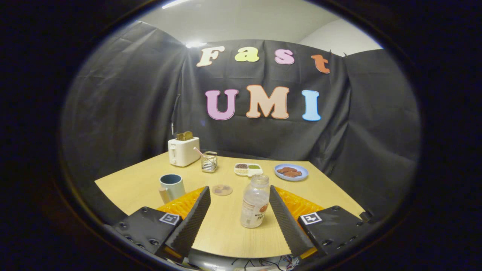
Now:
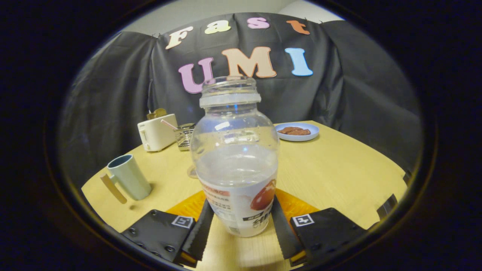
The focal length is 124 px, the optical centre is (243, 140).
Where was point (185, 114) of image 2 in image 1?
[205, 136]
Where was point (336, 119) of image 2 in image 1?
[330, 161]
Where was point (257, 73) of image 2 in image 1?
[273, 114]
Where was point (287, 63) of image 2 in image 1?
[300, 106]
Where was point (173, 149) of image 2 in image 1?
[194, 168]
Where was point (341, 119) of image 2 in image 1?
[336, 161]
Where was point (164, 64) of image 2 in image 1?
[192, 82]
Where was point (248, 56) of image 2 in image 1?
[268, 95]
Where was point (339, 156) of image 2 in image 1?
[312, 196]
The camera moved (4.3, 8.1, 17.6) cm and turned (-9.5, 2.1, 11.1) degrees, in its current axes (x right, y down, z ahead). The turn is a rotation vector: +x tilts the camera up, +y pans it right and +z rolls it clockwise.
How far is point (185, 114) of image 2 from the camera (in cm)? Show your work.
In image 1: (205, 136)
Lens distortion: too large to triangulate
Depth ≈ 85.1 cm
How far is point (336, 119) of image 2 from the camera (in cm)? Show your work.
In image 1: (330, 161)
Lens distortion: too large to triangulate
Depth ≈ 69.3 cm
